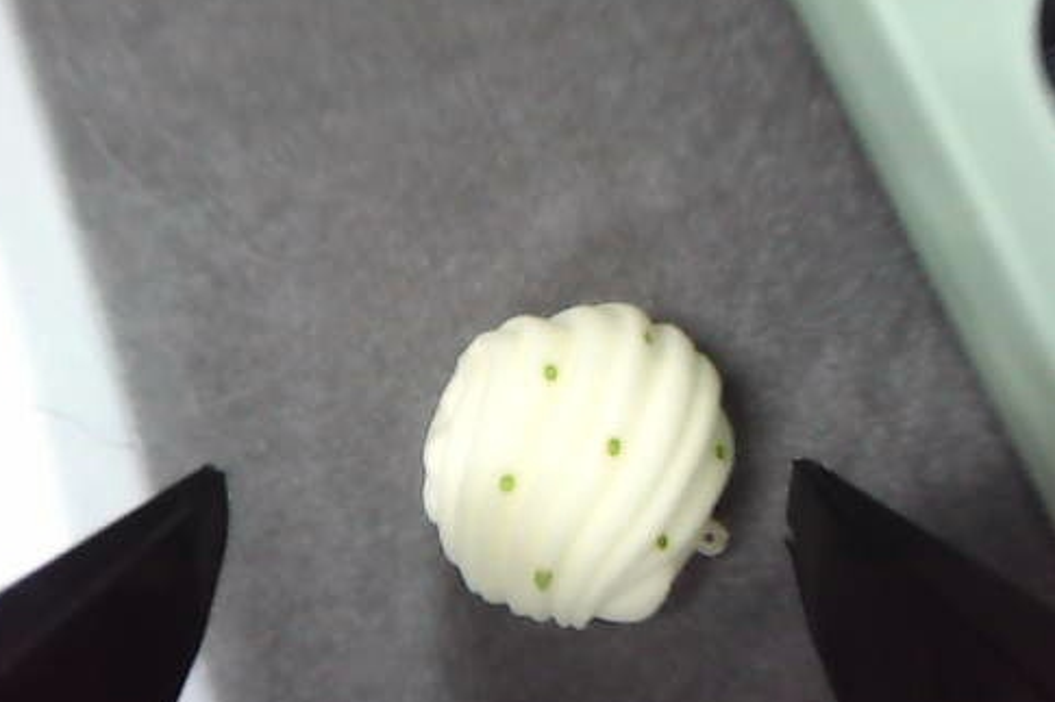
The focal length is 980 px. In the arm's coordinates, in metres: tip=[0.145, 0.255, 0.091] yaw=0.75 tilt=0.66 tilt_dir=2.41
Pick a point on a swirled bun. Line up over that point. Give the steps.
Swirled bun: at (581, 464)
Where the gripper would land: (525, 508)
Offset right in the image ≈ 0.010 m
Offset up in the image ≈ 0.007 m
Image right, in the arm's axes = (cos(yaw), sin(yaw)) = (cos(0.75), sin(0.75)) = (0.732, 0.682)
Image up, in the arm's axes = (-sin(yaw), cos(yaw)) = (-0.682, 0.732)
Move = offset right * image right + offset up * image up = 0.010 * (0.732, 0.682) + 0.007 * (-0.682, 0.732) = (0.003, 0.012) m
Goal = tip + move = (0.145, 0.255) + (0.003, 0.012) = (0.148, 0.267) m
Distance to move = sqrt(0.003^2 + 0.012^2) = 0.012 m
Lined up already (within 0.02 m)? 0.012 < 0.02, so yes
